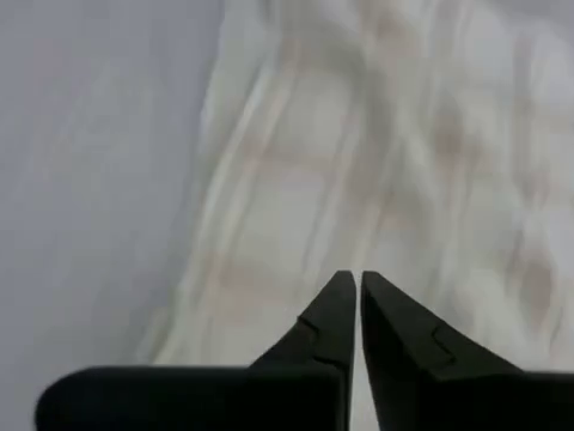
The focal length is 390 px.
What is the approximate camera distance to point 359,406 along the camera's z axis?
204 millimetres

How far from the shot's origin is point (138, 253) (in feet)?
0.660

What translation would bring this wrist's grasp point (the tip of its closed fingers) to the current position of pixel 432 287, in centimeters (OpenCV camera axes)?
(6.9, 2.6, 12.6)

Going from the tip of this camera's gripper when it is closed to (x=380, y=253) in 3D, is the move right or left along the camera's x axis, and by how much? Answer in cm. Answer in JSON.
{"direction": "right", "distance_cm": 3.6}

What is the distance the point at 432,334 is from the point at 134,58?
0.224 meters

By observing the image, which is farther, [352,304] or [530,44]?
[530,44]

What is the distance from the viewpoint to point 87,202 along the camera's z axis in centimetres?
20.2

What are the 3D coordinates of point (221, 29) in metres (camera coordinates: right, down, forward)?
(-0.040, -0.115, 0.245)

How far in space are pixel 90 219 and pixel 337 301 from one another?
0.525 feet

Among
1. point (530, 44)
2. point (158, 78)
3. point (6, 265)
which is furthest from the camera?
point (530, 44)

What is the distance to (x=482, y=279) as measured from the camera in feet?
0.798

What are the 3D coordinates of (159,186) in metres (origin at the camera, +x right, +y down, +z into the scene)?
(-0.067, -0.015, 0.212)

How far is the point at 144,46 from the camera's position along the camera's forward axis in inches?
9.07

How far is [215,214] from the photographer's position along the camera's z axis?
0.215m

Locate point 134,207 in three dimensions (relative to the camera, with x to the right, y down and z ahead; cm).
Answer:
(-7.7, -0.4, 20.7)

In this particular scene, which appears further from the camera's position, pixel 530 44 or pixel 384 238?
pixel 530 44

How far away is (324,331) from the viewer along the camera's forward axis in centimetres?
6.8

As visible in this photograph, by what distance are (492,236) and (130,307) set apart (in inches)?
8.88

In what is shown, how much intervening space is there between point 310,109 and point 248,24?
0.223ft

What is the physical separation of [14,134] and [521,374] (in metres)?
0.235

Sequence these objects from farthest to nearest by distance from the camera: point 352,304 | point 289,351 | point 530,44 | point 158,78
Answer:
point 530,44, point 158,78, point 352,304, point 289,351

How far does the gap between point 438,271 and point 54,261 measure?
210 mm

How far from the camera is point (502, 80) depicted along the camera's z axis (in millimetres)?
296

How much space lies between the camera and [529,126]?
29.0 cm

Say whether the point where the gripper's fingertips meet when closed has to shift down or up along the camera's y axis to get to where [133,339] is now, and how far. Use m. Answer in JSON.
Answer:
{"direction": "down", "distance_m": 0.040}

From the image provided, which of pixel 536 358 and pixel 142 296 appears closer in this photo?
pixel 142 296

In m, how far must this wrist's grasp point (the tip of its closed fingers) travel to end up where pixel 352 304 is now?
0.026
